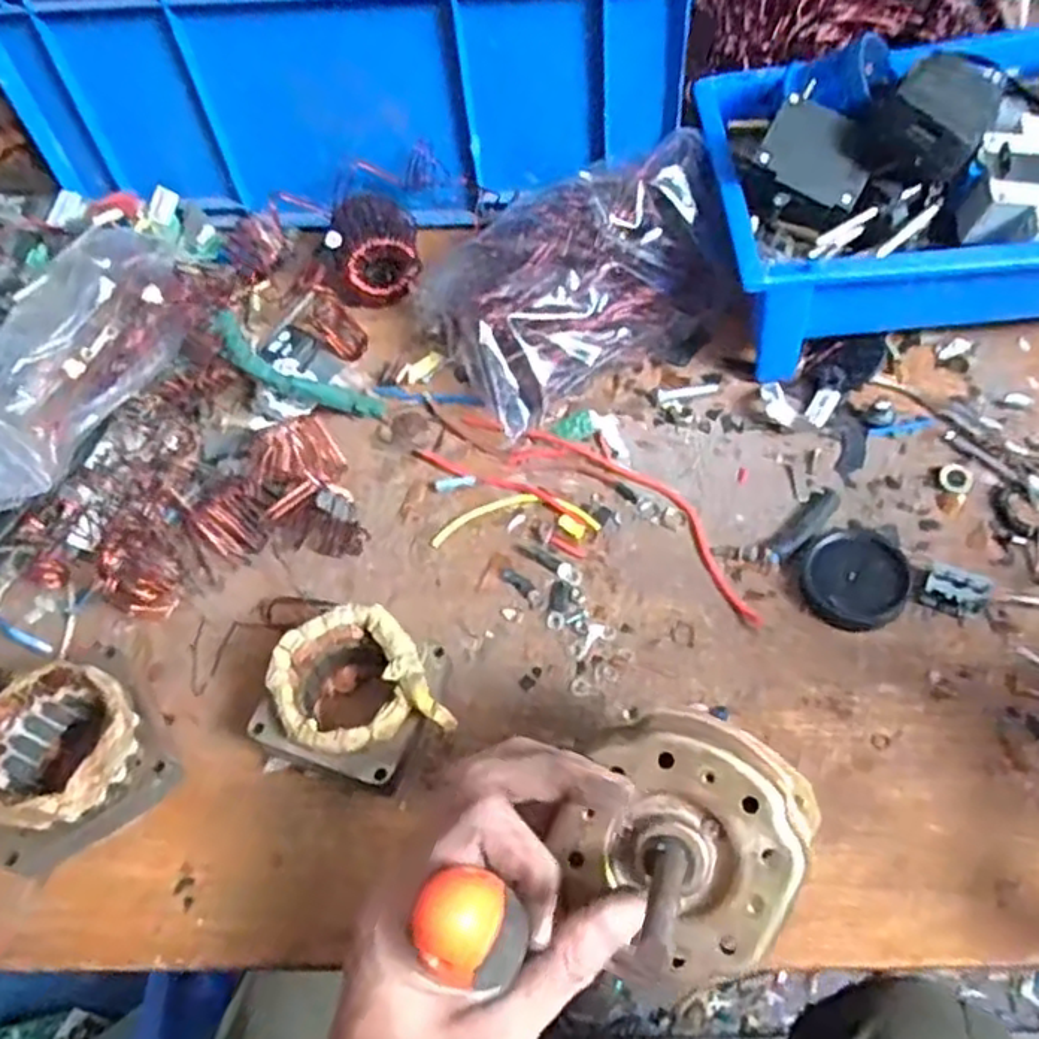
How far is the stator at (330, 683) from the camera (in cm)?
40.7
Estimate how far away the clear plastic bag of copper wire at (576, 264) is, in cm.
55.0
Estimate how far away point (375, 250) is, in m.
0.575
